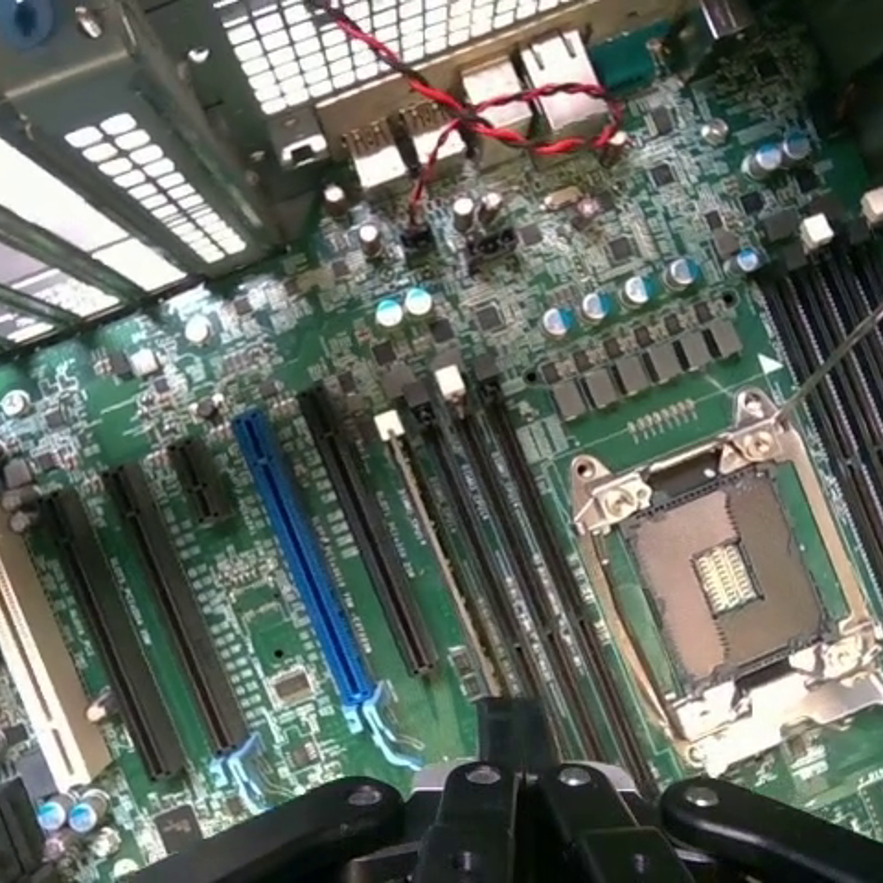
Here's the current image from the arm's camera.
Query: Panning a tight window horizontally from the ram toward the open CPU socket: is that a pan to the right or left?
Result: right
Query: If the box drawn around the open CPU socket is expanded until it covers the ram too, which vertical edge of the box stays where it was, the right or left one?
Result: right
